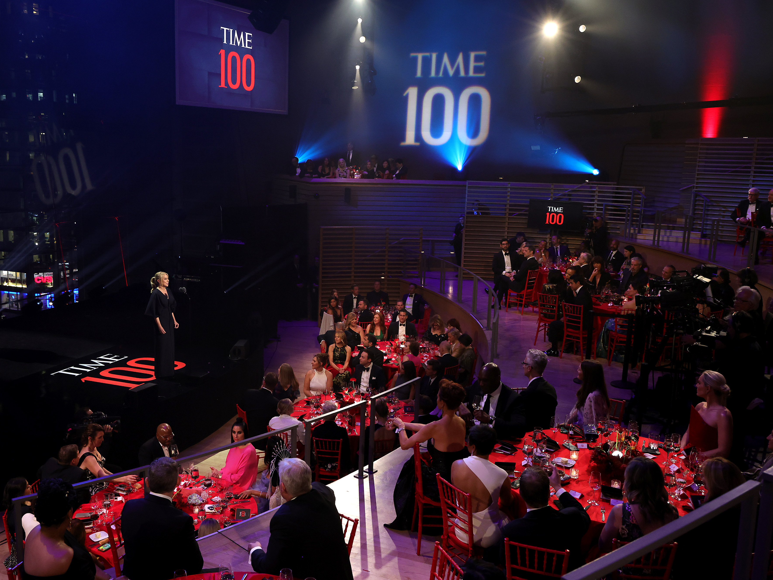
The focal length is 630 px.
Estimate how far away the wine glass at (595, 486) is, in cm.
421.5
